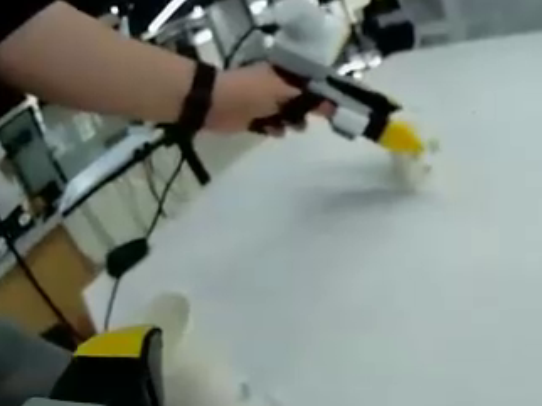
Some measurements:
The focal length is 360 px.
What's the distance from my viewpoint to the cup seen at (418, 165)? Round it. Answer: Approximately 0.37 m.
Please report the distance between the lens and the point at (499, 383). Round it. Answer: Approximately 0.16 m.
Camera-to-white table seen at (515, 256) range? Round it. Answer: Approximately 0.23 m.
